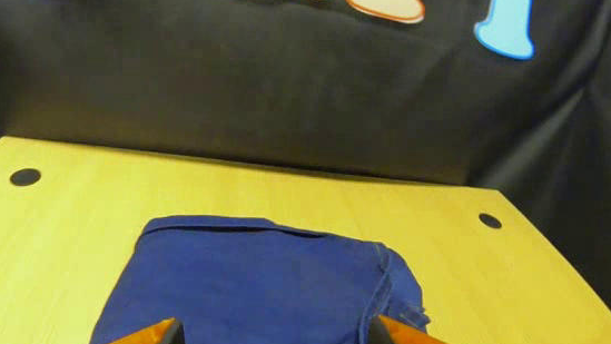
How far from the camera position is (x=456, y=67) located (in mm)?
554

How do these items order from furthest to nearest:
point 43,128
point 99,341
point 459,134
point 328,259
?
point 459,134 > point 43,128 > point 328,259 > point 99,341

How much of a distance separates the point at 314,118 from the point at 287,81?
85 millimetres

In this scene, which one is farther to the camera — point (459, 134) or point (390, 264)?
point (459, 134)

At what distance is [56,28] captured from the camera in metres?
0.402

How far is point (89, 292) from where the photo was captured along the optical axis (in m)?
0.304

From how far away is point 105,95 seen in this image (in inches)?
19.29

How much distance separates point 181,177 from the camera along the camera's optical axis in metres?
0.552

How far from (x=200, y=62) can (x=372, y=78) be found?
266mm

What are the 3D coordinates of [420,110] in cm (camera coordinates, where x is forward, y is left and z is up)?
(59.6, -20.2, 12.2)

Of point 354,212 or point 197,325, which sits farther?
point 354,212

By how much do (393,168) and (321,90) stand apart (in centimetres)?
23.2

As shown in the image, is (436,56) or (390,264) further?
(436,56)

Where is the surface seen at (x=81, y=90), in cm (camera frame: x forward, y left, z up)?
(47.6, 35.5, 15.1)

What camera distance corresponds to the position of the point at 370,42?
509 mm

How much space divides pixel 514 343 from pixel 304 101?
1.654ft

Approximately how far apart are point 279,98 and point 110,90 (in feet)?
0.889

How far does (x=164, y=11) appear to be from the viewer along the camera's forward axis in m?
0.427

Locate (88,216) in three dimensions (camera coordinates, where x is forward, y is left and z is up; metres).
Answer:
(0.410, 0.289, -0.066)

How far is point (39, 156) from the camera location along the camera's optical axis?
1.621ft

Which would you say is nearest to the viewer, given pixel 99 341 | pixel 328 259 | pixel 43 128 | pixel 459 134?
pixel 99 341

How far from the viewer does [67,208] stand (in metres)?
0.410

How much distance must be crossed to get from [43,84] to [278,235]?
469mm
